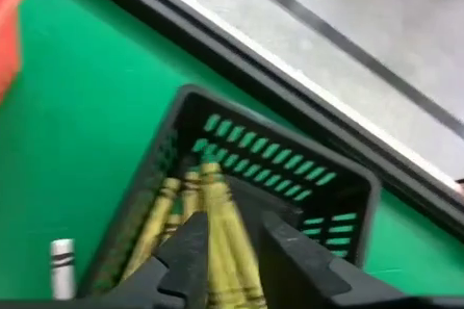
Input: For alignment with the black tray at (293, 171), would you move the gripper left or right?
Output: Right for the black tray at (293, 171).
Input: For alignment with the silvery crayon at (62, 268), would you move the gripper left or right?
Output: Left for the silvery crayon at (62, 268).
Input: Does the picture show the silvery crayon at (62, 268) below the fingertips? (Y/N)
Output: Y.
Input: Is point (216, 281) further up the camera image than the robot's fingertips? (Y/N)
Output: N.
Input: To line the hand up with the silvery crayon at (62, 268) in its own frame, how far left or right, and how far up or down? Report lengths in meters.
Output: The gripper should go 0.084m to the left and 0.049m down.
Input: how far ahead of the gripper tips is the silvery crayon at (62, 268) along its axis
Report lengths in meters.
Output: 0.046m more.
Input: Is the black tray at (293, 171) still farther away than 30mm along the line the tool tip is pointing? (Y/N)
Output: Y
